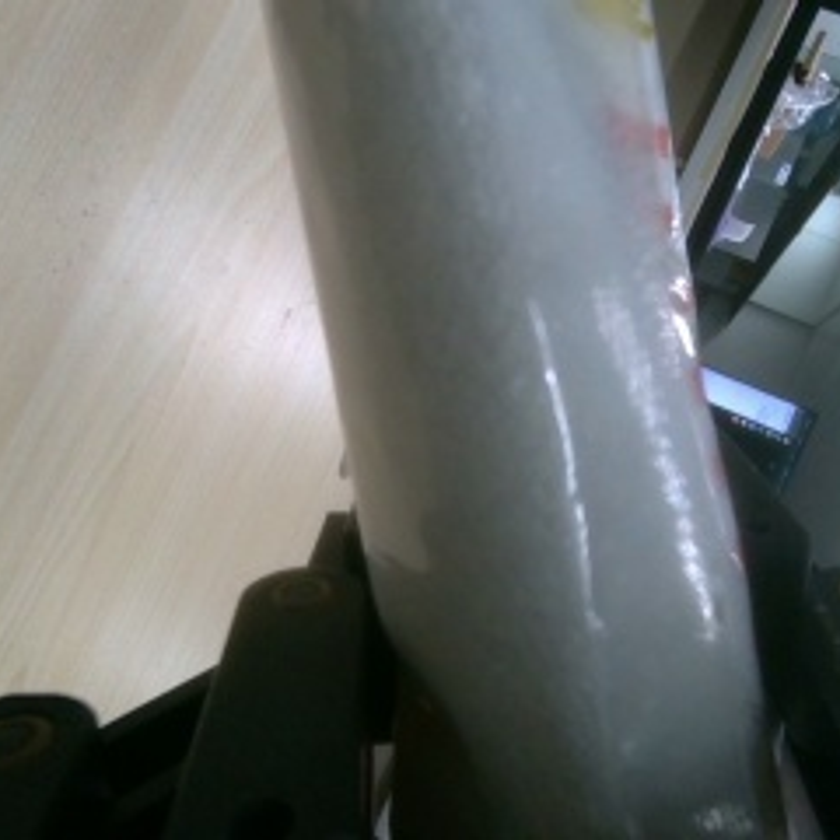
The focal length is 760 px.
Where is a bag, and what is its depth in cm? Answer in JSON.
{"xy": [519, 383], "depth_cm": 6.5}
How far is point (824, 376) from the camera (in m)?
4.08
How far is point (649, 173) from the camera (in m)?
0.07
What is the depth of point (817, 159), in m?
3.81
